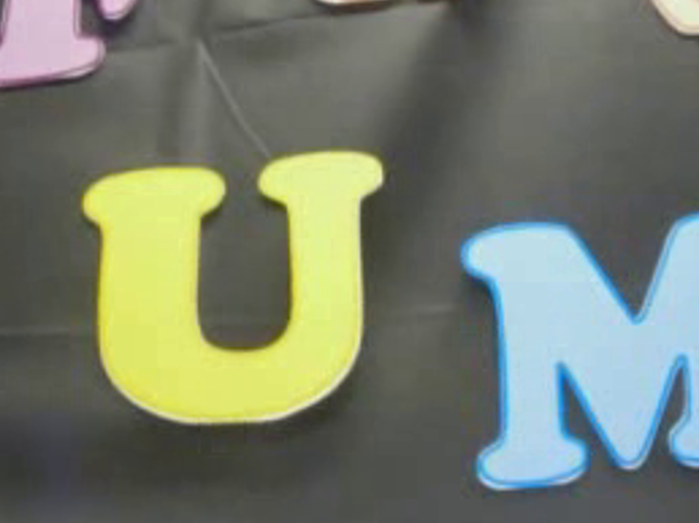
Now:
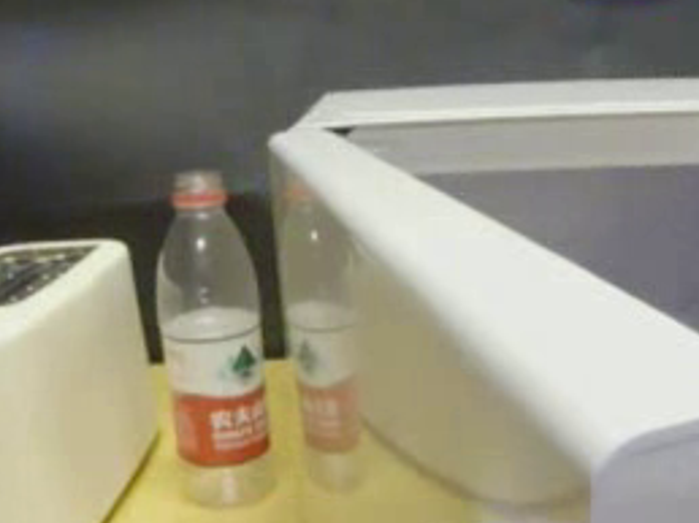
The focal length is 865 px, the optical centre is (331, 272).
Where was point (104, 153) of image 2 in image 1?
out of view
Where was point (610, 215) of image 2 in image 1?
out of view
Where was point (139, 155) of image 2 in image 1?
out of view
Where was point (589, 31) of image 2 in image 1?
out of view
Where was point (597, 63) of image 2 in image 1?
out of view
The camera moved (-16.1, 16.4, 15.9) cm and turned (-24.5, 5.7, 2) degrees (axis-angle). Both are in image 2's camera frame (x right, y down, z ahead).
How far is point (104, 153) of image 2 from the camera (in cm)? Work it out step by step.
Match in image 1: out of view, so can't triangulate
Depth ≈ 77.5 cm
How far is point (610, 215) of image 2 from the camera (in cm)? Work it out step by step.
Match in image 1: out of view, so can't triangulate
Depth ≈ 57.9 cm
